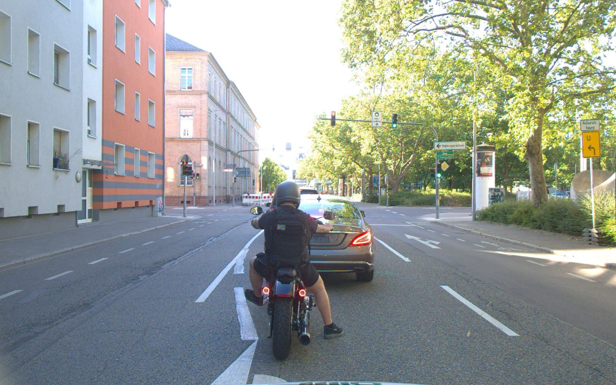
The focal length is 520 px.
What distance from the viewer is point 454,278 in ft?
30.6

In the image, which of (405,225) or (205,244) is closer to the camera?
(205,244)

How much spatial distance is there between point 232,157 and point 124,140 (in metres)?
38.4

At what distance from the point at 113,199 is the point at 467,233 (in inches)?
599

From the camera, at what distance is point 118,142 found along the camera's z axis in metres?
23.6

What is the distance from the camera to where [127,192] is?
81.2 ft

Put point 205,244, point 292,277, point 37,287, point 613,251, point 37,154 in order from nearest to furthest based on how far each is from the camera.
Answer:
point 292,277 → point 37,287 → point 613,251 → point 205,244 → point 37,154

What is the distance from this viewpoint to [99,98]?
21503 millimetres

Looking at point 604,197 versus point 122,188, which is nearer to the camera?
point 604,197

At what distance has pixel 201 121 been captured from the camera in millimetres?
48115

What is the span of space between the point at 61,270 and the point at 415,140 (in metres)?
50.2

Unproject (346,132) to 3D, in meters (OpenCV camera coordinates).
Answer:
(4.52, -7.31, 70.18)

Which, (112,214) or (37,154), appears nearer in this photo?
(37,154)

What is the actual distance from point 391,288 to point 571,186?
42.5ft

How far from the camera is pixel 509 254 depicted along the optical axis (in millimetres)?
13295

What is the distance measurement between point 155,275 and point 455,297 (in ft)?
17.7

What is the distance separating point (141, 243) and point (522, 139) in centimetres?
1732

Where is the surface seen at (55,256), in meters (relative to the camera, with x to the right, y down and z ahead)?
(-6.33, 1.56, 12.71)

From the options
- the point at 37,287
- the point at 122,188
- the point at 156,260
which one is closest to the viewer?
the point at 37,287

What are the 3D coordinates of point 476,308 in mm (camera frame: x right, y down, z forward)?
(2207, 1532, 7005)

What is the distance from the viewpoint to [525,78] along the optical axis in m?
18.5

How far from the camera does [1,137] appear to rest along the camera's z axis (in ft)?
48.9

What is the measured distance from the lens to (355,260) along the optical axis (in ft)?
26.0
